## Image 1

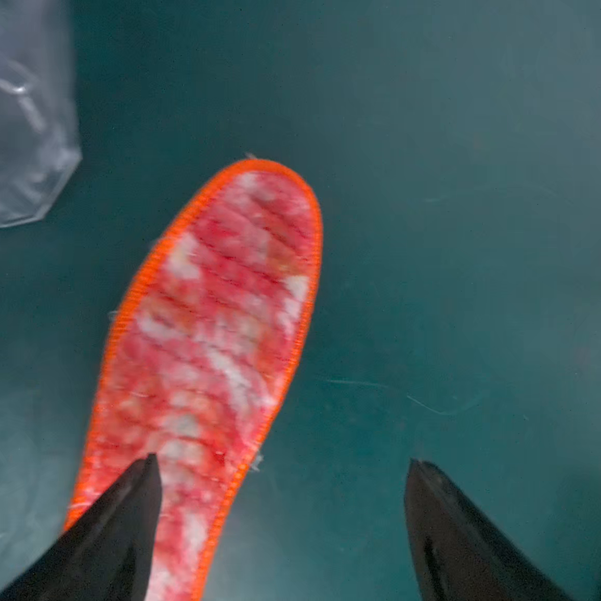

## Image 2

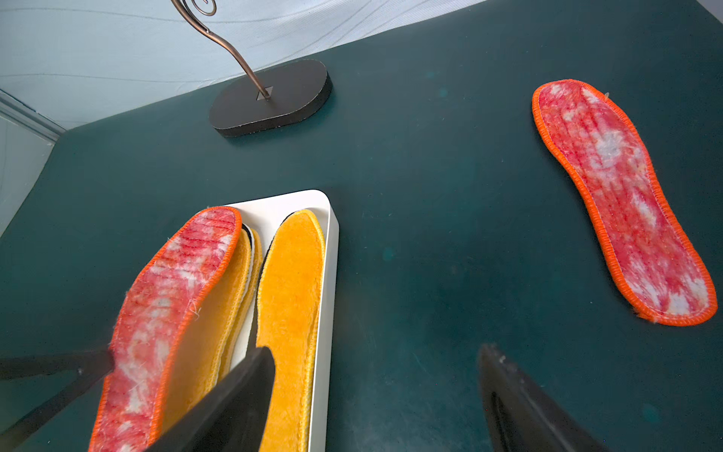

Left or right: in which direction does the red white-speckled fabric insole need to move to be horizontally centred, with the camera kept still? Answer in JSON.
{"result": "left"}
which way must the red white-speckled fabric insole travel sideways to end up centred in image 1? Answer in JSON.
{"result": "right"}
